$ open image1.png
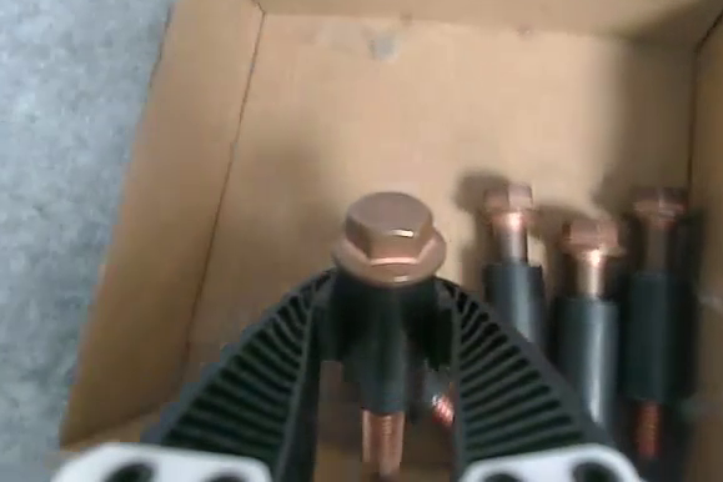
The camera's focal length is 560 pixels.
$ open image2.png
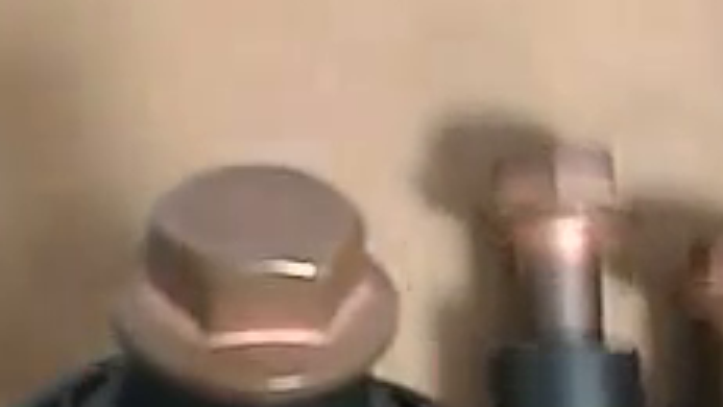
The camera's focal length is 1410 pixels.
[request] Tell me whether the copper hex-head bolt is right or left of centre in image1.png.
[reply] Right
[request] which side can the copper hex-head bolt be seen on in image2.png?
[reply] Right
